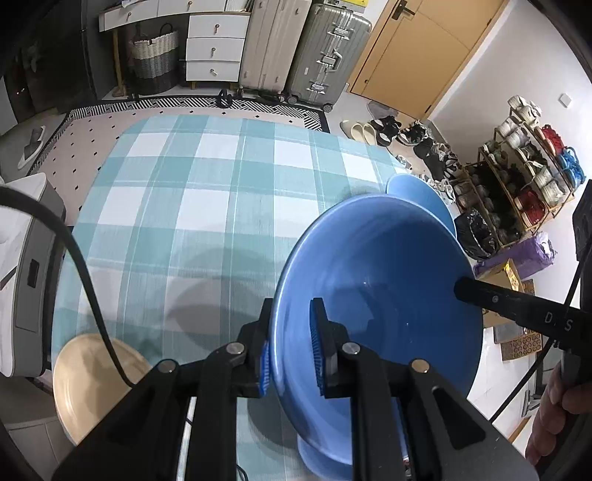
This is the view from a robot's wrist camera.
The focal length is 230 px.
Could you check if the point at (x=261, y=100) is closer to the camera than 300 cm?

Yes

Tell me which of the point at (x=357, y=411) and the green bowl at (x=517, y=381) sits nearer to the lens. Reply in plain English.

I can't see the green bowl here.

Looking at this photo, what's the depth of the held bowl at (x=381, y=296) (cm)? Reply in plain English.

Somewhere near 17.8 cm.

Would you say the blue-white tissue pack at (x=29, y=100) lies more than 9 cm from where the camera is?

I can't spot any blue-white tissue pack.

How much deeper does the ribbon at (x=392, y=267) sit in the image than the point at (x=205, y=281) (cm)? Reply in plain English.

I can't answer that: there isn't a ribbon in the photo.

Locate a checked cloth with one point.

(x=207, y=184)

